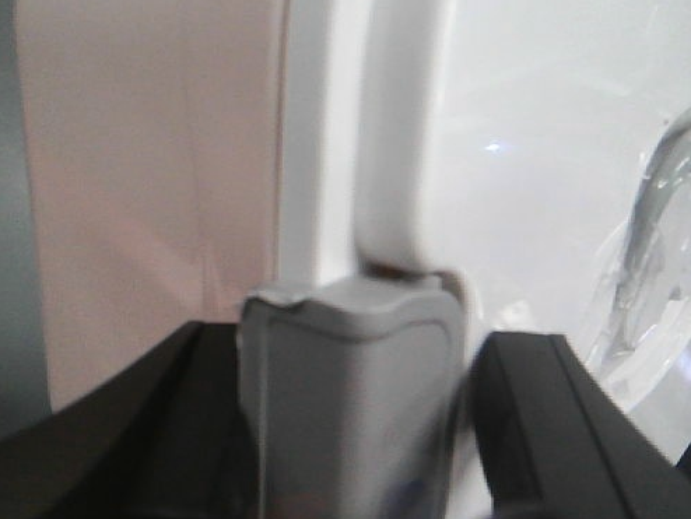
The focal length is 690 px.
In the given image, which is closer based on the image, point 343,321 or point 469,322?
point 343,321

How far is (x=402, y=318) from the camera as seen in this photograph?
93 mm

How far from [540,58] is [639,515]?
75 millimetres

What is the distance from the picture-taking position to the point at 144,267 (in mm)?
148

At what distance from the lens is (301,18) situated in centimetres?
9.4

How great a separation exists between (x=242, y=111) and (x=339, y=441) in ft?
0.166

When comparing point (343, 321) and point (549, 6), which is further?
point (549, 6)

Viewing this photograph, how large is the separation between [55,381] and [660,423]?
26.7cm

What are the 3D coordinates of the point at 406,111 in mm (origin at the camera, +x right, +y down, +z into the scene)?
(9, -21, 96)

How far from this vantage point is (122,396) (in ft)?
0.293

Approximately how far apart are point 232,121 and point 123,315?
0.247 feet

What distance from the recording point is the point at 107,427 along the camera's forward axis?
0.082 metres

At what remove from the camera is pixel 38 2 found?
156mm

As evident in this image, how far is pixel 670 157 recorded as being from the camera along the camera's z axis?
0.185 metres

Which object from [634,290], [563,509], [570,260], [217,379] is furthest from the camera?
[634,290]

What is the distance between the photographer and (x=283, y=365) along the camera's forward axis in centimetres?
9.3

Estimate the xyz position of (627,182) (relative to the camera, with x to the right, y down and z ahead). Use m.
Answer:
(0.070, -0.019, 0.170)
